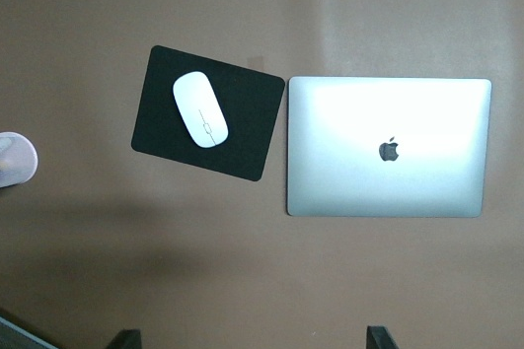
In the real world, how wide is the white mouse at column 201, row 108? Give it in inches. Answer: Approximately 2.2 in
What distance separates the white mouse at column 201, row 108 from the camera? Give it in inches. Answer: Approximately 22.2 in
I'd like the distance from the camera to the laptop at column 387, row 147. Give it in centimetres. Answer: Approximately 58.1 cm
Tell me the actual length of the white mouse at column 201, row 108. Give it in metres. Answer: Approximately 0.114 m
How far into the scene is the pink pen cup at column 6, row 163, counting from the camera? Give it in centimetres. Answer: Approximately 54.9 cm
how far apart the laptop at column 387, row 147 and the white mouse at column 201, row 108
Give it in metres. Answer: Approximately 0.284 m
